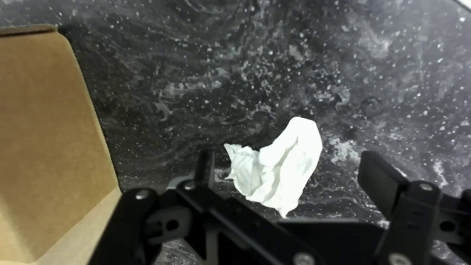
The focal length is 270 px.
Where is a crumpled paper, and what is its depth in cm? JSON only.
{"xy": [278, 166], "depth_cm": 15.7}
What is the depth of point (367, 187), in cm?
15.2
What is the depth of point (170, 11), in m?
0.16
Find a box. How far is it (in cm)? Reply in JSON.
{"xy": [48, 121], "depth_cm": 16.2}
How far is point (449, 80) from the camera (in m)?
0.15
